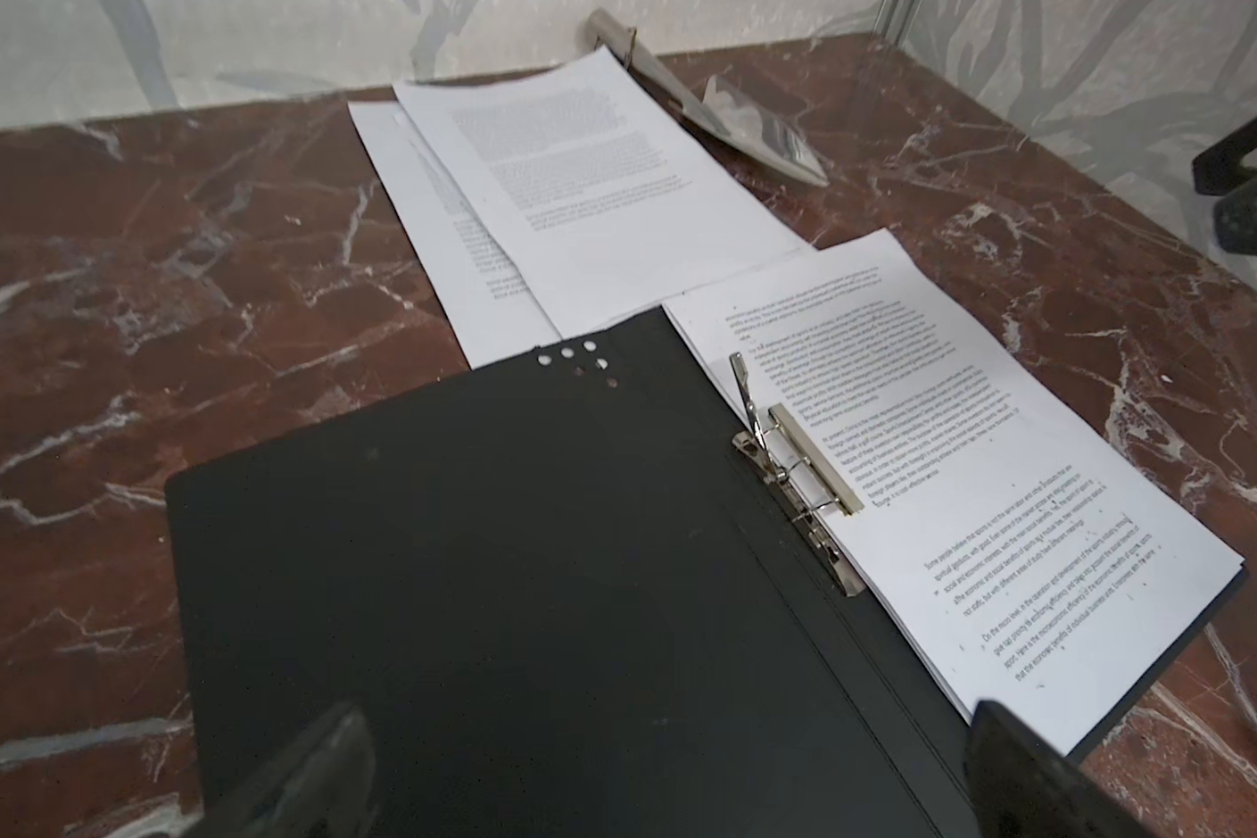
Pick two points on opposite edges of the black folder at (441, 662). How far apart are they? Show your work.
Physical span: about 29.7 cm
Edge pixels: (191, 692), (884, 609)
Apparent span = sqrt((884 - 191)^2 + (692 - 609)^2) = 698 px
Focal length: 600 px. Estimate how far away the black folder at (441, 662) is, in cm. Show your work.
Distance = focal length * physical span / apparent span = 600 * 29.7 / 698 = 25.5 cm
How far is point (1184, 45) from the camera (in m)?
0.57
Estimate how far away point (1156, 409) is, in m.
0.41
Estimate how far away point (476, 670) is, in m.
0.25
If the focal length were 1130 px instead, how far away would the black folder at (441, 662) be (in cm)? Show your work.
Distance = focal length * physical span / apparent span = 1130 * 29.7 / 698 = 48.1 cm
